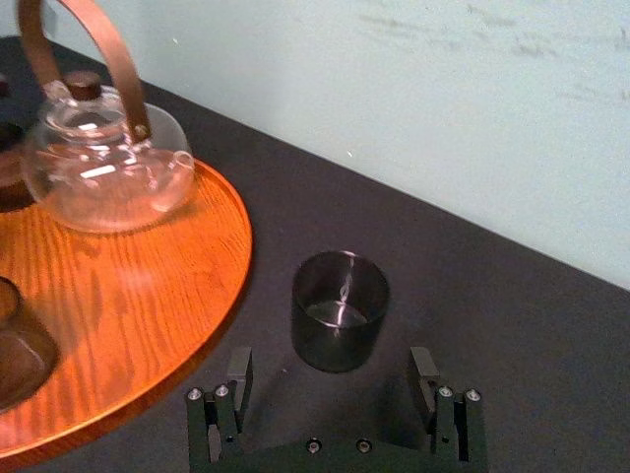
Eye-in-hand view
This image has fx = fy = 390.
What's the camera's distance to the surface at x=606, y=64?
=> 28.2 cm
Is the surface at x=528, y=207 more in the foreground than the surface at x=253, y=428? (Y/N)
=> N
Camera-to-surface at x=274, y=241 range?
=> 36.5 cm
